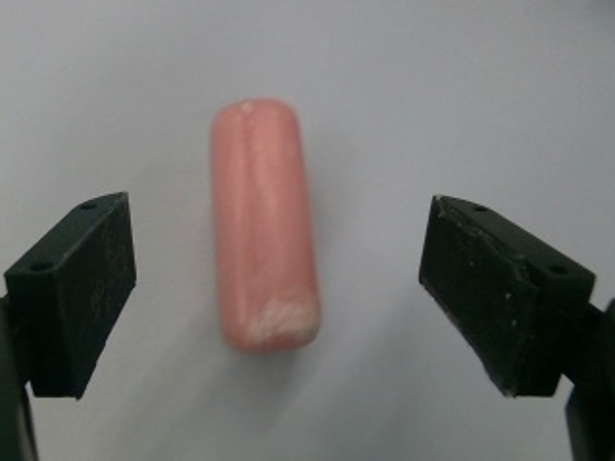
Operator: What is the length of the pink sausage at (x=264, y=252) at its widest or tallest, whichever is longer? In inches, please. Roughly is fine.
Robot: It measures roughly 3 inches.
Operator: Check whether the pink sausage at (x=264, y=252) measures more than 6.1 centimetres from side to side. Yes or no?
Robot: No.
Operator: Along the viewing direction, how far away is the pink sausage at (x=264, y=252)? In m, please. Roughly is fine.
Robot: I'd say 0.12 metres.
